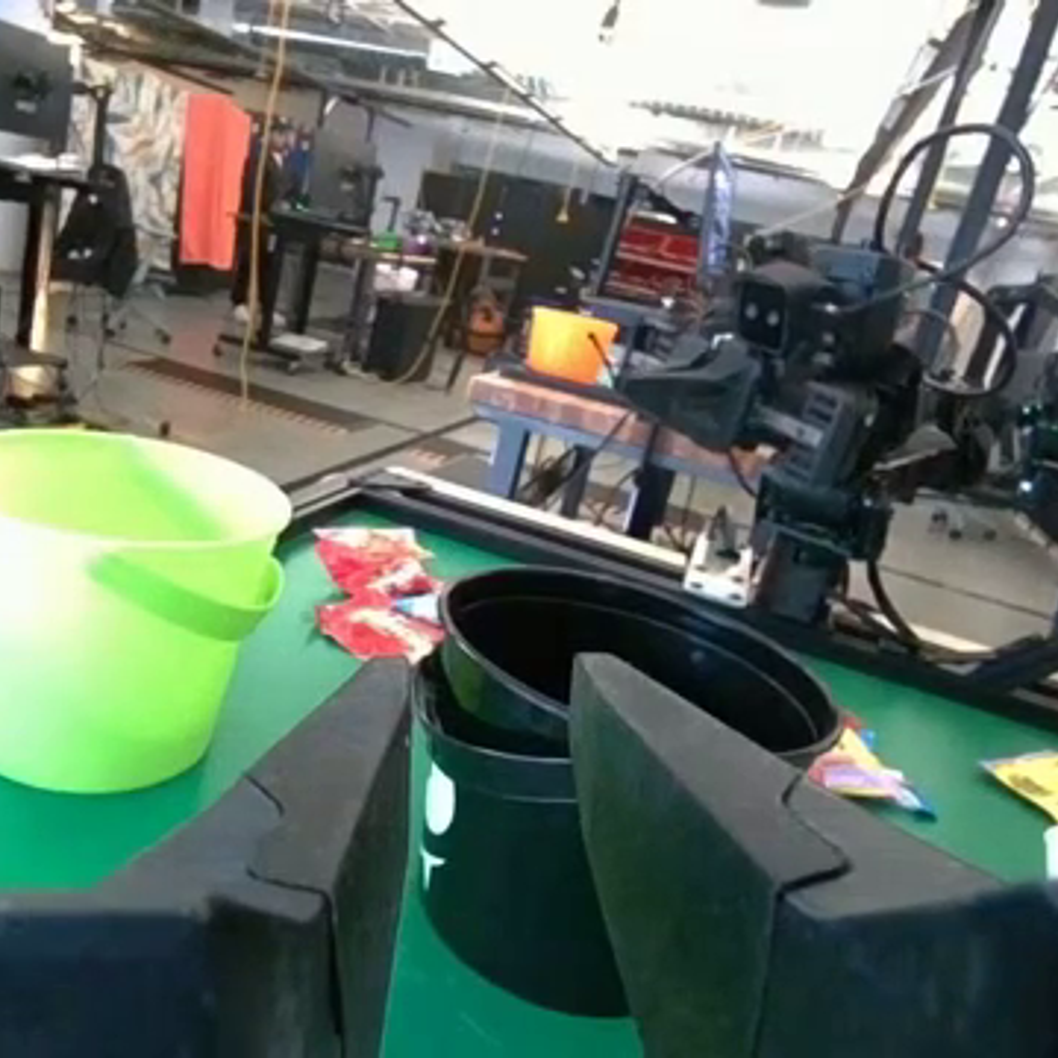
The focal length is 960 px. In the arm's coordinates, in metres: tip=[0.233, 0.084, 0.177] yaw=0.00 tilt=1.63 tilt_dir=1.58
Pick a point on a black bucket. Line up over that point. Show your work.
Black bucket: pixel (509, 897)
Spot straight below the gripper: below the picture
Error right in the picture: about 0.048 m
Error up in the picture: about 0.167 m
Picture right, in the arm's axes = (cos(yaw), sin(yaw)) = (cos(0.00), sin(0.00)) = (1.000, 0.000)
Picture up, in the arm's axes = (-sin(yaw), cos(yaw)) = (0.000, 1.000)
Move = error right * picture right + error up * picture up = 0.048 * (1.000, 0.000) + 0.167 * (0.000, 1.000) = (0.048, 0.167) m
Goal = tip + move = (0.233, 0.084) + (0.048, 0.167) = (0.281, 0.251) m
Distance to move = sqrt(0.048^2 + 0.167^2) = 0.174 m
Lined up to begin with (within 0.02 m)? 0.174 >= 0.02, so no
